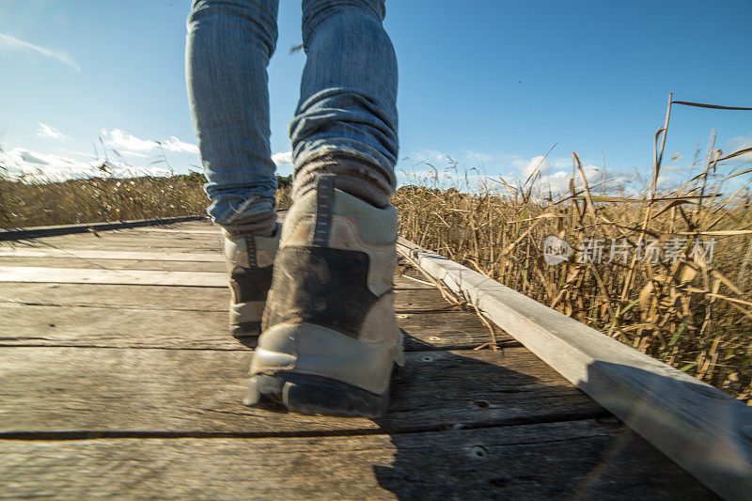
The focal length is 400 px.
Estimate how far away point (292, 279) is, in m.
0.30
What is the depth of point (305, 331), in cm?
28.6
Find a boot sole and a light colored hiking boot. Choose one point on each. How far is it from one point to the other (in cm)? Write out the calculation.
Boot sole: at (317, 396), depth ≈ 26.3 cm
Light colored hiking boot: at (330, 308), depth ≈ 29.1 cm
Gap across the image ≈ 5.4 cm
Depth gap = 29.1 - 26.3 = 2.8 cm
Distance = √(gap across the image² + depth gap²) = √(5.4² + 2.8²) = 6.1 cm
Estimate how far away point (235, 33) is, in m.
0.37
